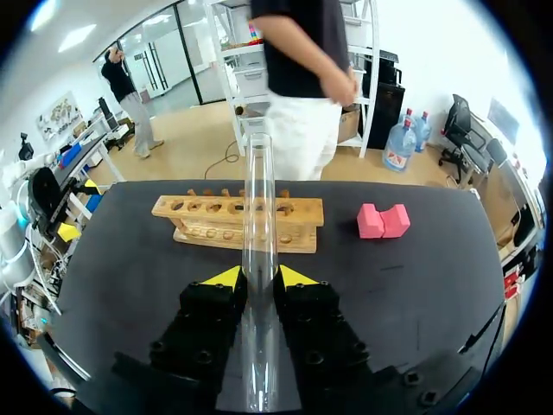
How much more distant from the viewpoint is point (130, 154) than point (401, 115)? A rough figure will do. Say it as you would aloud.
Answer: one hundred six centimetres
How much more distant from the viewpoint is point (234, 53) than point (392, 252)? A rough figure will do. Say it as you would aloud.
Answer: seventy-three centimetres
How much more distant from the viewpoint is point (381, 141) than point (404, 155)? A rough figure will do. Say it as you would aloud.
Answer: twenty-nine centimetres
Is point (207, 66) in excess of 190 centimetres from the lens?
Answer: yes
